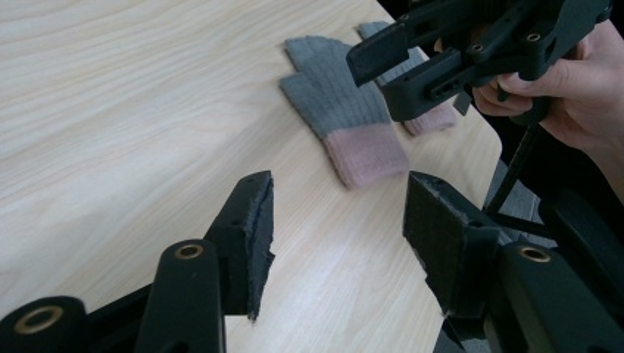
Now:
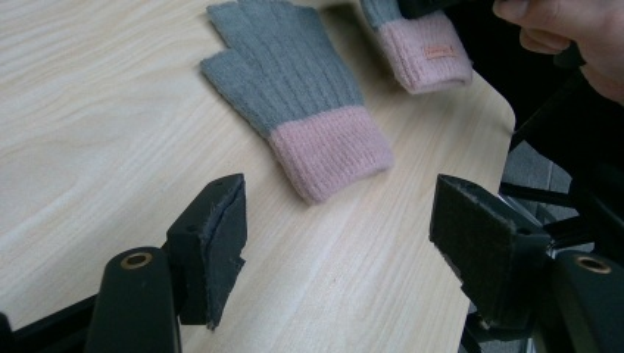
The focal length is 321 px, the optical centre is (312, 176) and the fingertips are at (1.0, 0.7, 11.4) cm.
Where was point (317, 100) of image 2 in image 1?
[358, 116]
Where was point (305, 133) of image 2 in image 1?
[351, 138]
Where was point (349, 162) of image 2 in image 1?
[380, 162]
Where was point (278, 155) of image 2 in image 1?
[331, 151]
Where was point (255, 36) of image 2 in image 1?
[316, 64]
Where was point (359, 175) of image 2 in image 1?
[386, 173]
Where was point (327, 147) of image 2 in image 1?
[365, 150]
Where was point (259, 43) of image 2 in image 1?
[319, 70]
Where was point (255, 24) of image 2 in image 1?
[317, 55]
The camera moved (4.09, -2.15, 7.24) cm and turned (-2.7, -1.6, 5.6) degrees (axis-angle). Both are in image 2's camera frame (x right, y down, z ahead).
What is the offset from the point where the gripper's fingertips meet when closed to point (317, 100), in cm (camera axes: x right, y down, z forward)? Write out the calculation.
Same point in image 1: (358, 116)
Lens distortion: small
Without the rotation = (358, 116) rotated by (2.7, 1.6, -5.6) degrees = (361, 95)
Disparity in x = 361 - 317 = 44 px
Pixels from centre = 361 - 312 = 49 px
Depth = (focal length * move right - pixels from centre * move ahead) / disparity = (321 * 4.09 - 49 * 7.24) / 44 = (1312.89 - 354.76) / 44 = 958.13 / 44 = 21.8 cm
Right of the camera = (x - centre x) * depth / focal length = (317 - 312) * 21.8 / 321 = 0.3 cm
Down from the camera = (y - centre y) * depth / focal length = (100 - 176) * 21.8 / 321 = -5.2 cm
Offset = (right, down, depth) - fingertips = (0.3, -5.2, 21.8) - (1.0, 0.7, 11.4) = (-0.7, -5.9, 10.4) cm
Is that point where the fingertips would close? no
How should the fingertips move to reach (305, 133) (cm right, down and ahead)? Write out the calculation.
Same point in image 1: (351, 138)
Lens distortion: small
Without the rotation = (351, 138) rotated by (2.7, 1.6, -5.6) degrees = (356, 118)
Disparity in x = 356 - 305 = 51 px
Pixels from centre = 356 - 312 = 44 px
Depth = (focal length * move right - pixels from centre * move ahead) / disparity = (321 * 4.09 - 44 * 7.24) / 51 = (1312.89 - 318.56) / 51 = 994.33 / 51 = 19.5 cm
Right of the camera = (x - centre x) * depth / focal length = (305 - 312) * 19.5 / 321 = -0.4 cm
Down from the camera = (y - centre y) * depth / focal length = (133 - 176) * 19.5 / 321 = -2.6 cm
Offset = (right, down, depth) - fingertips = (-0.4, -2.6, 19.5) - (1.0, 0.7, 11.4) = (-1.4, -3.3, 8.1) cm
Is that point where the fingertips would close? no
